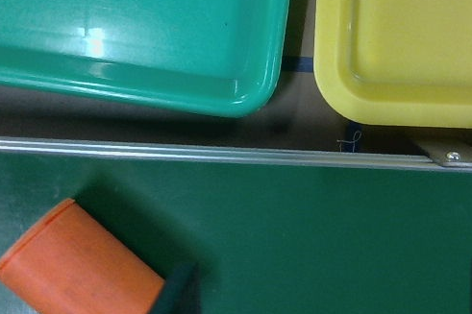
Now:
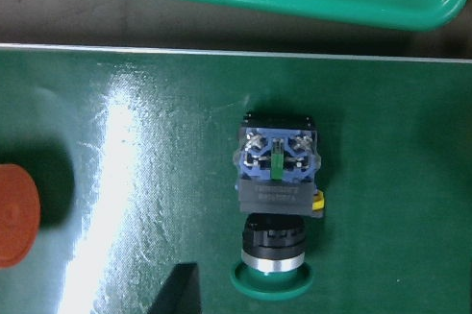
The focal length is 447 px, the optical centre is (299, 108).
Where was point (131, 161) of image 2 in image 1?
out of view
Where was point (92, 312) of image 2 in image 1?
out of view
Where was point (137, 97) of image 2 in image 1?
out of view
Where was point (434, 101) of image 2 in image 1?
[210, 196]
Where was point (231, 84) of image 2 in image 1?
[19, 176]
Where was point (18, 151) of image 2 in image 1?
out of view
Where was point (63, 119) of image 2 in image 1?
out of view
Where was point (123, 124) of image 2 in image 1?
out of view
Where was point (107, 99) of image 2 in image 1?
out of view
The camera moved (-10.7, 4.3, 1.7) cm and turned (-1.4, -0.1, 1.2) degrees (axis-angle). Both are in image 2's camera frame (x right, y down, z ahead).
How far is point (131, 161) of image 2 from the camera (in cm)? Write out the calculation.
Match in image 1: out of view, so can't triangulate
Depth by eye ≈ 21.3 cm
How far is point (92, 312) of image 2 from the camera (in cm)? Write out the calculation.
Match in image 1: out of view, so can't triangulate
Depth by eye ≈ 22.5 cm
